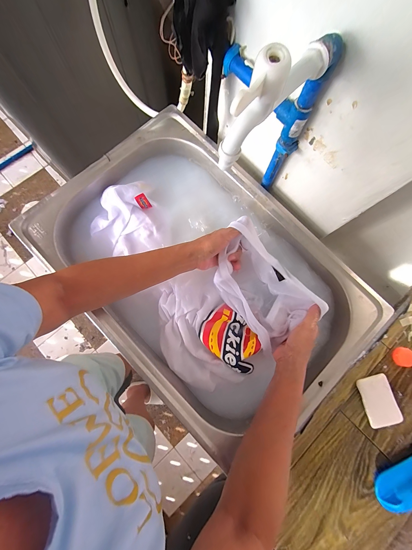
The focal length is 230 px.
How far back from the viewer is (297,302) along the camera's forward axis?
0.42 metres

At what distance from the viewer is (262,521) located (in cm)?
27.2

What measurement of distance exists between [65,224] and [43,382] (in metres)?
0.35

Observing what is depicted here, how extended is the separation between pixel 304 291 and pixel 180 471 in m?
1.16

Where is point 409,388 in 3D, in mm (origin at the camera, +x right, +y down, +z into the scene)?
(349, 195, 402)

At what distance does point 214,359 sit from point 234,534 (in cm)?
22.0

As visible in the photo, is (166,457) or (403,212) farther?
(166,457)

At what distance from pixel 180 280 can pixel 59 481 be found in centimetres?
33.3

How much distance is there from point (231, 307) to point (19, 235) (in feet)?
1.34

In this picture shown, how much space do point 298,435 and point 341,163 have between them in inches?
16.78

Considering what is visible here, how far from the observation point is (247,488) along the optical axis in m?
0.30

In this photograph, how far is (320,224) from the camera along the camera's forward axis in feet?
1.47

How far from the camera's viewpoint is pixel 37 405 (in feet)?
0.66

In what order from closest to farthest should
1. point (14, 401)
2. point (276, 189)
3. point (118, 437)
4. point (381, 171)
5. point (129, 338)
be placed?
point (14, 401) → point (118, 437) → point (381, 171) → point (129, 338) → point (276, 189)

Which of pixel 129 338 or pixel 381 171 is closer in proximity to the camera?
pixel 381 171

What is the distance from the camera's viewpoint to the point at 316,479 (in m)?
0.37

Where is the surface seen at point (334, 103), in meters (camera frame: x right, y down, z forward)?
(0.159, -0.212, 0.290)

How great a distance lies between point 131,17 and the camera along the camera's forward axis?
692 millimetres

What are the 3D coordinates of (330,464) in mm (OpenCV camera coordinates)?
(200, 303, 373)

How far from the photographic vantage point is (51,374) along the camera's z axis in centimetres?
23.8

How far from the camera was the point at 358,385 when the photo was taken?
0.40 meters

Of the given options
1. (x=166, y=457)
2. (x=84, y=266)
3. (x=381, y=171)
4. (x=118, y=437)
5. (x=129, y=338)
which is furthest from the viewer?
(x=166, y=457)
